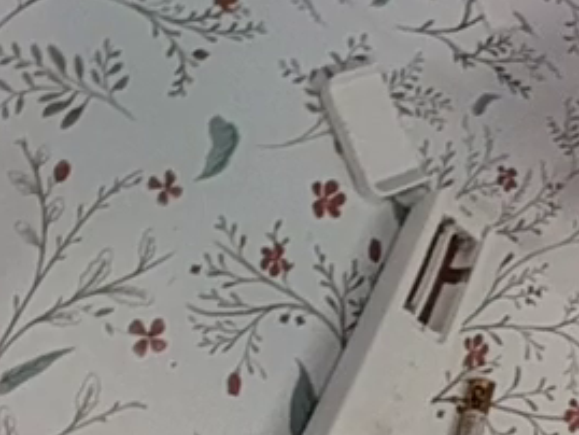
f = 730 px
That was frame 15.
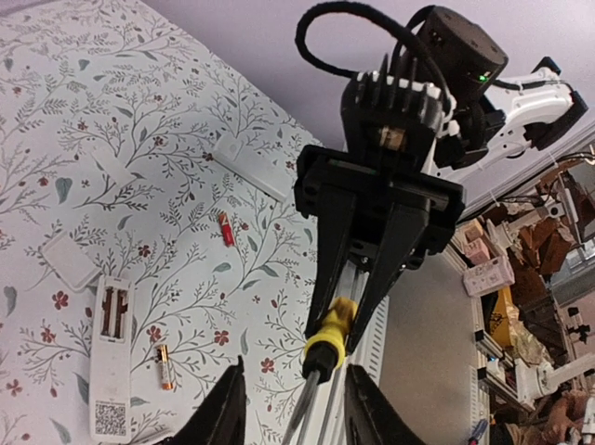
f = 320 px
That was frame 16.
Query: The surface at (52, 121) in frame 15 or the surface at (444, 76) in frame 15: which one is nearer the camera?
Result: The surface at (52, 121) in frame 15, by the look of it.
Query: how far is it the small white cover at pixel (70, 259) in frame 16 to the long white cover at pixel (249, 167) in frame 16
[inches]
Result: I'd say 11.2 inches.
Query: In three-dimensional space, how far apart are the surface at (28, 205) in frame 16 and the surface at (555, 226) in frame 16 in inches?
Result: Roughly 180.9 inches.
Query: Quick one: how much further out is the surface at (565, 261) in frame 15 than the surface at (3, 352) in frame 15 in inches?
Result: Around 5.1 inches, I think.
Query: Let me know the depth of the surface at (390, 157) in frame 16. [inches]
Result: Maybe 5.9 inches.
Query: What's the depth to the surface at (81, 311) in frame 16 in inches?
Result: I'd estimate 9.3 inches.
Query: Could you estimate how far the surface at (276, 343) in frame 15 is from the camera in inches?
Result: Close to 10.7 inches.
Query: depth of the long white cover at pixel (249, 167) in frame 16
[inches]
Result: It's 18.2 inches away.
